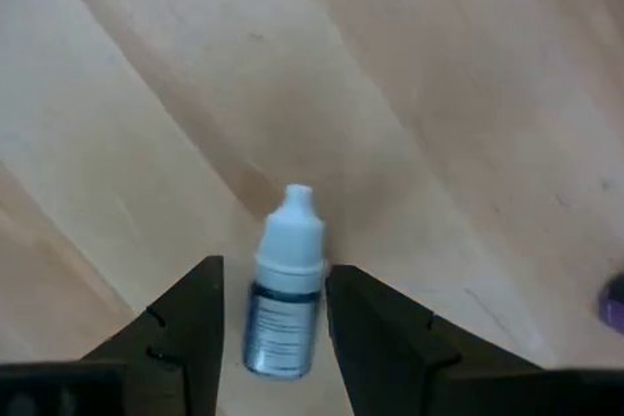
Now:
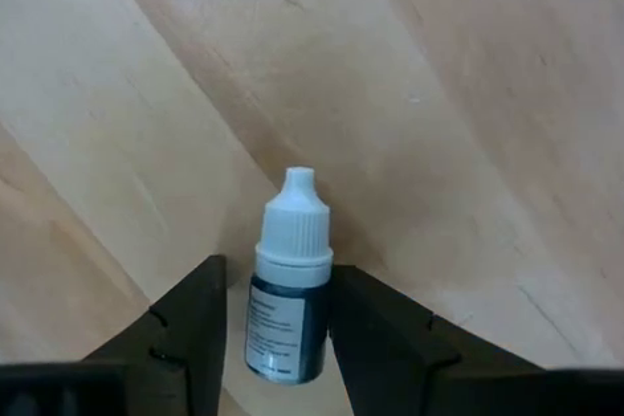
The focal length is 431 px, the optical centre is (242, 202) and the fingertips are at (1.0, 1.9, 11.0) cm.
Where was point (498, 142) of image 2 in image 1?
[444, 160]
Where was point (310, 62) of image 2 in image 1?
[272, 91]
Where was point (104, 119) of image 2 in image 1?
[84, 146]
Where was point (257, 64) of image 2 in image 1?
[224, 93]
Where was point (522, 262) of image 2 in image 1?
[468, 266]
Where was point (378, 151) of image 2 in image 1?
[336, 169]
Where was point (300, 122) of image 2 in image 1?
[262, 144]
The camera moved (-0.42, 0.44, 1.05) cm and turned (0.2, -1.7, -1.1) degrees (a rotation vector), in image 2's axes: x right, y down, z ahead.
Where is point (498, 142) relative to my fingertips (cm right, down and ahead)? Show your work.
In image 1: (444, 160)
Lens distortion: small
Without the rotation = (444, 160) rotated by (-0.2, 1.7, 1.1) degrees = (461, 165)
Shift in x = 461 - 498 = -37 px
Pixels from centre = 461 - 242 = 219 px
Depth = (focal length * move right - pixels from centre * move ahead) / shift = (431 * (-0.42) - 219 * 1.05) / (-37) = (-181.02 - 229.95) / (-37) = -410.97 / (-37) = 11.1 cm
Right of the camera = (x - centre x) * depth / focal length = (498 - 242) * 11.1 / 431 = 6.6 cm
Down from the camera = (y - centre y) * depth / focal length = (142 - 202) * 11.1 / 431 = -1.5 cm
Offset = (right, down, depth) - fingertips = (6.6, -1.5, 11.1) - (1.0, 1.9, 11.0) = (5.6, -3.4, 0.1) cm
Between the fingers? no
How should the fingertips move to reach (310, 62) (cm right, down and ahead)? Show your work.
In image 1: (272, 91)
Lens distortion: small
Without the rotation = (272, 91) rotated by (-0.2, 1.7, 1.1) degrees = (287, 93)
Shift in y = 93 - 62 = 31 px
Pixels from centre = 93 - 202 = -109 px
Depth = (focal length * move down - pixels from centre * move ahead) / shift = (431 * 0.44 - (-109) * 1.05) / 31 = (189.64 - (-114.45)) / 31 = 304.09 / 31 = 9.8 cm
Right of the camera = (x - centre x) * depth / focal length = (310 - 242) * 9.8 / 431 = 1.5 cm
Down from the camera = (y - centre y) * depth / focal length = (62 - 202) * 9.8 / 431 = -3.2 cm
Offset = (right, down, depth) - fingertips = (1.5, -3.2, 9.8) - (1.0, 1.9, 11.0) = (0.5, -5.1, -1.2) cm
Between the fingers? no
